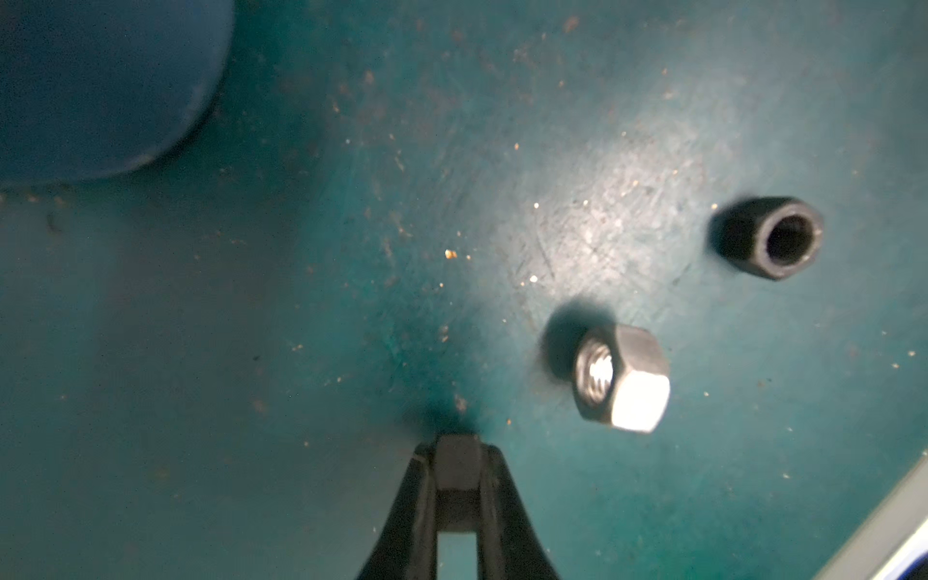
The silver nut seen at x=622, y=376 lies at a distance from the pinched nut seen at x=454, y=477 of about 0.046 m.
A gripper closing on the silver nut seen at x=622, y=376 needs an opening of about 0.024 m.
